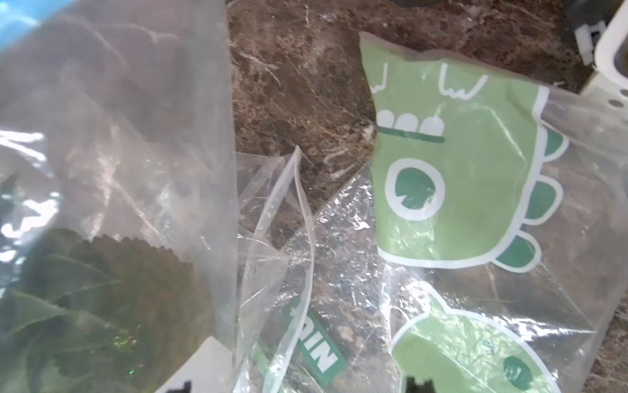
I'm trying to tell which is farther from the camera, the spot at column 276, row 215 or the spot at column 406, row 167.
the spot at column 276, row 215
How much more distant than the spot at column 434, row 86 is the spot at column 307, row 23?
13.0 centimeters
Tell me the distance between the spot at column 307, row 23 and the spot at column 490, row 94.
21.4 centimeters
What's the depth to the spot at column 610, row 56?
23.2 centimeters
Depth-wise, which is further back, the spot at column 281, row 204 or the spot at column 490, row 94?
the spot at column 281, row 204
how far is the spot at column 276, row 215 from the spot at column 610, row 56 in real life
25.8 centimeters
